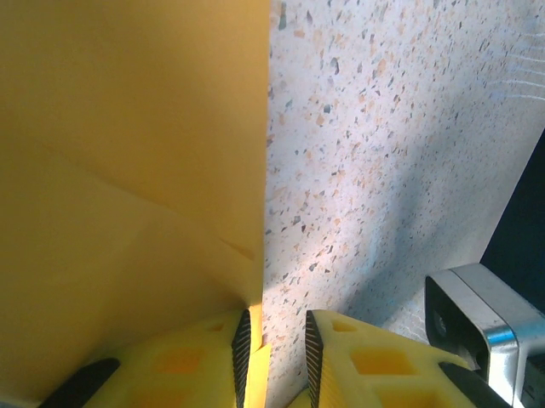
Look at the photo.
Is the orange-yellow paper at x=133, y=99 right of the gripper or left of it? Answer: left
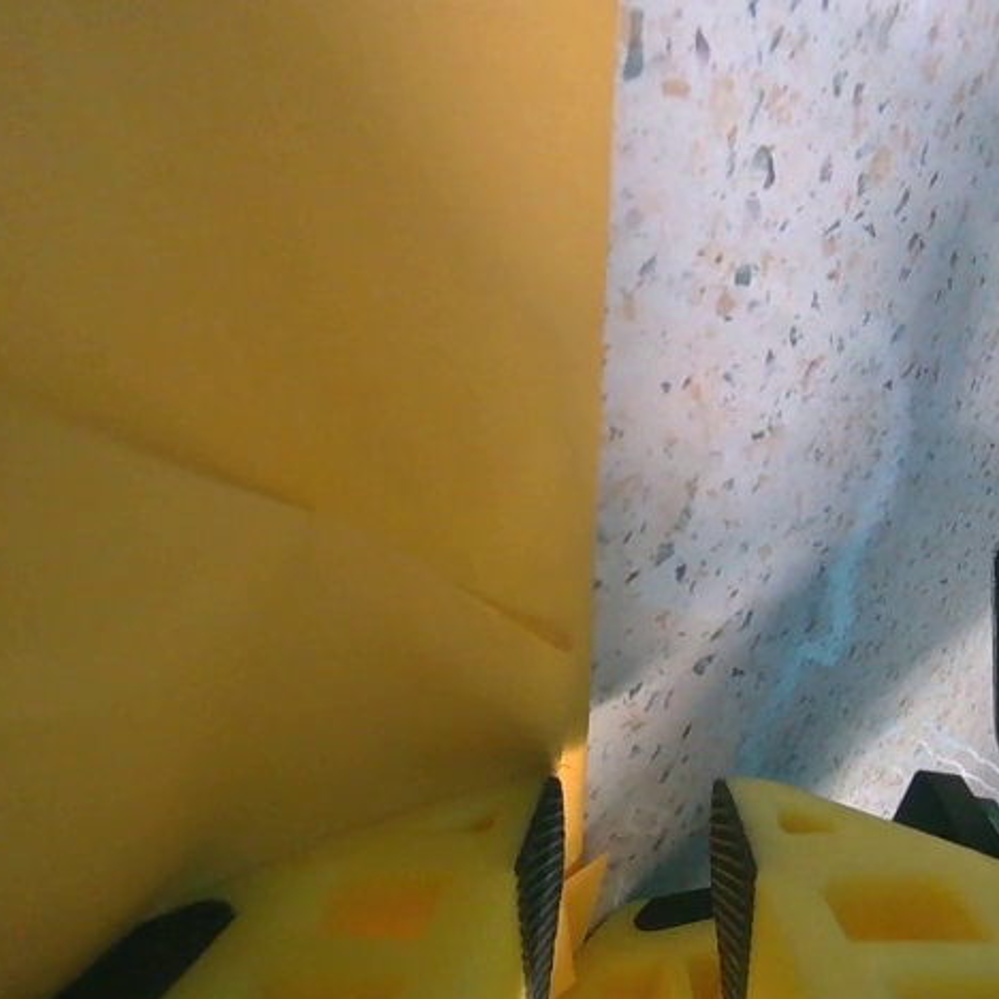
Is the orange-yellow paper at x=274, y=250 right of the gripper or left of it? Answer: left
